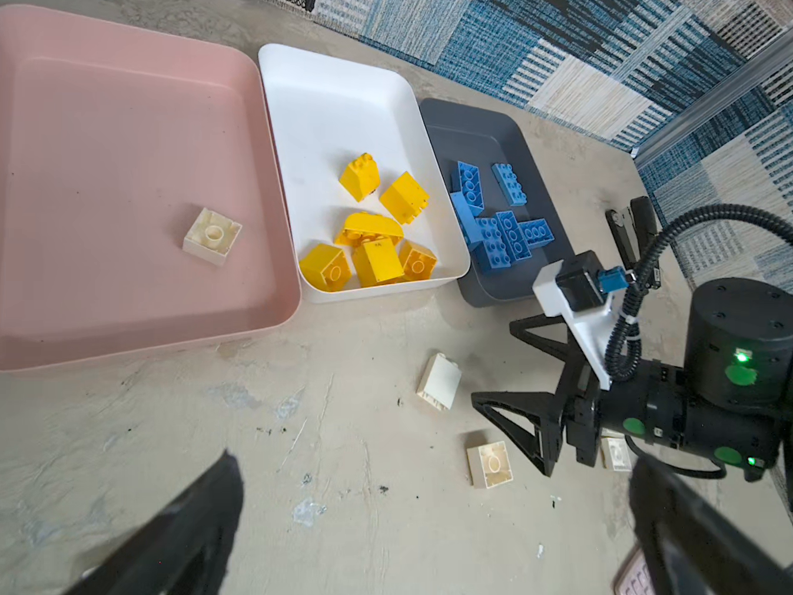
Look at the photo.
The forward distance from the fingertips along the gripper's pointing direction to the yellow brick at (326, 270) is twenty-five centimetres.
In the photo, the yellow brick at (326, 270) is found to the left of the gripper.
